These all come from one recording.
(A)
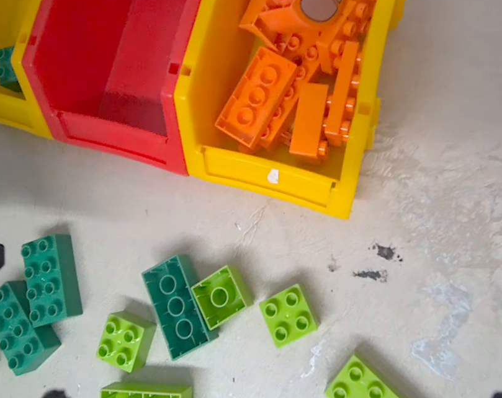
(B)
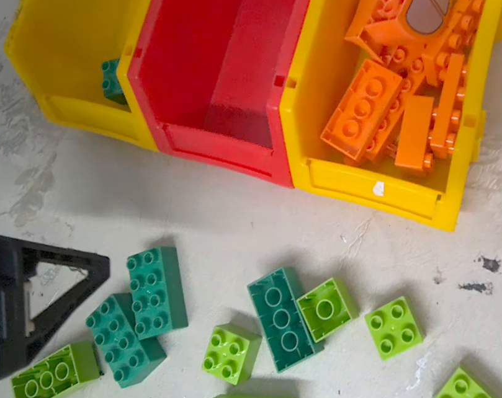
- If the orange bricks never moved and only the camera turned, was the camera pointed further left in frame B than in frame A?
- Yes
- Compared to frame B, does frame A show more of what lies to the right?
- Yes
